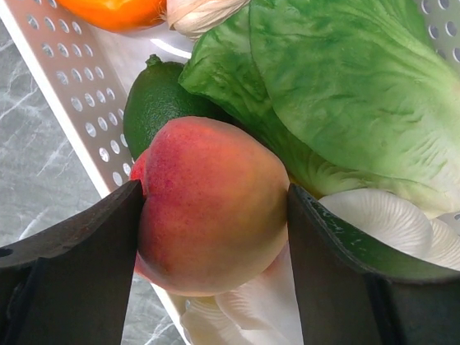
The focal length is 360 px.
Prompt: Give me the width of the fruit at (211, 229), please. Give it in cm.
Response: Roughly 5.3 centimeters

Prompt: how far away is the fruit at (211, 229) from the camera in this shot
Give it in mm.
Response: Roughly 124 millimeters

